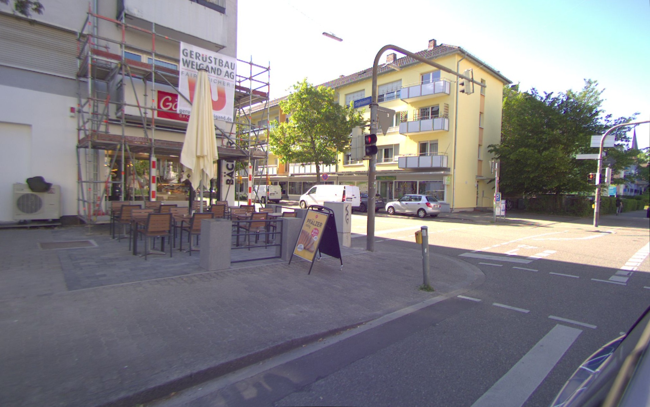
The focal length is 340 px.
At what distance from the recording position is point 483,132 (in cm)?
2946

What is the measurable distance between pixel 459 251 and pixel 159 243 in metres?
7.58

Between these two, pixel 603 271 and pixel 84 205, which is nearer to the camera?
pixel 603 271

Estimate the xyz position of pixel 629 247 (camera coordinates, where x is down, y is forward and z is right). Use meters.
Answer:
(1.35, 9.92, 9.10)

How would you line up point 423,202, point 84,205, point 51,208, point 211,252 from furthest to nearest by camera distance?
point 423,202 → point 84,205 → point 51,208 → point 211,252

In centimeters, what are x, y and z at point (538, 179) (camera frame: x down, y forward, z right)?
(-153, 2617, 1699)

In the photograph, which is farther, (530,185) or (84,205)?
(530,185)

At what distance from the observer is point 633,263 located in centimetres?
744

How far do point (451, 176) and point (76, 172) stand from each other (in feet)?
77.6

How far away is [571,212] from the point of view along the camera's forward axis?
83.5 ft

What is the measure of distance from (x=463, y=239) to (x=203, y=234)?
8.76m

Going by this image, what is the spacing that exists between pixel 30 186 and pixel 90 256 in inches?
187

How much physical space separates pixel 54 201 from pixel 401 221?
1389 centimetres

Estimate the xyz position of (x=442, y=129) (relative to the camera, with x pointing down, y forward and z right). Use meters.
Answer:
(-5.34, 26.46, 9.58)

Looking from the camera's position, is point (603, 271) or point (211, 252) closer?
point (211, 252)

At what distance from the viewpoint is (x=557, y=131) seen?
24.5 m

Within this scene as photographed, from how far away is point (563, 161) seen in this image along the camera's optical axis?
23857 millimetres

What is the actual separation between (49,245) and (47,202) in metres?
3.16

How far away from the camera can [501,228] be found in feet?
49.8

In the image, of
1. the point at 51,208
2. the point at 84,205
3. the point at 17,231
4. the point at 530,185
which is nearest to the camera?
the point at 17,231

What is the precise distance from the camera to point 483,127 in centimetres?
2942

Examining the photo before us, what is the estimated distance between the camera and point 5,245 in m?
6.84

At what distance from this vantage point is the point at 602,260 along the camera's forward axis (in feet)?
25.7
